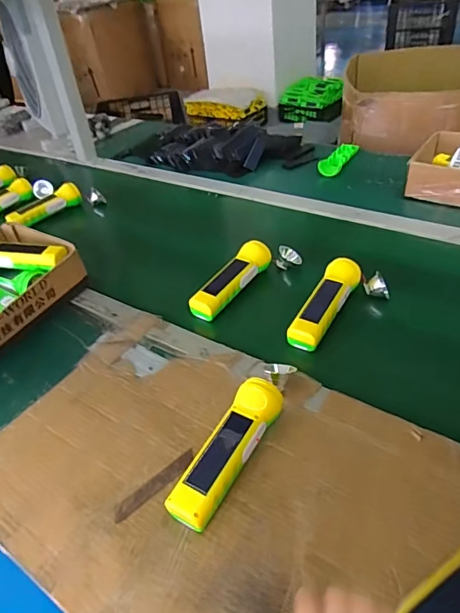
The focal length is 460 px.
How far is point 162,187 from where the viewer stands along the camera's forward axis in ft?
4.161

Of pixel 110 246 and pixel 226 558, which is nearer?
pixel 226 558

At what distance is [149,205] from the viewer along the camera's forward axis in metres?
1.308

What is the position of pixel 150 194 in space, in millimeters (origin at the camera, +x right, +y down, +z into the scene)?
(-226, -316, 1294)

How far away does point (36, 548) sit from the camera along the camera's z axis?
44.4 centimetres

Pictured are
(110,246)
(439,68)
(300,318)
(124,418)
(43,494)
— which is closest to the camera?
(43,494)

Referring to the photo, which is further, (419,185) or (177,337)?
(419,185)

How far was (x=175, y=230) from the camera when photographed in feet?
4.355

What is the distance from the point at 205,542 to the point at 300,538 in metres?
0.089

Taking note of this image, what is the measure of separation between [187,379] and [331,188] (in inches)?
24.26

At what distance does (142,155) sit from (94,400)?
89.6 cm

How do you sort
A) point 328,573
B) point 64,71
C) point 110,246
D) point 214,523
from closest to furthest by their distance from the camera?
point 328,573, point 214,523, point 64,71, point 110,246

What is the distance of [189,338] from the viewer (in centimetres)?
65.0

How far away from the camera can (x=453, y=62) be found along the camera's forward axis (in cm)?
156.5

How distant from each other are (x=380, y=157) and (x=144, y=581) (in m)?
0.968

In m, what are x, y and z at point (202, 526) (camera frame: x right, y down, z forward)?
(-0.025, 0.206, 0.428)

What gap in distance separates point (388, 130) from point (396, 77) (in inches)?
17.12

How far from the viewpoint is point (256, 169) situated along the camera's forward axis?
1.097 m

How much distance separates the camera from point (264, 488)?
46.4cm

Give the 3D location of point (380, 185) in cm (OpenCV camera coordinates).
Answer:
(31.8, -25.4, 96.3)

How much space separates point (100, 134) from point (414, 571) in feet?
4.443

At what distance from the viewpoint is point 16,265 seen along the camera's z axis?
73.0 cm
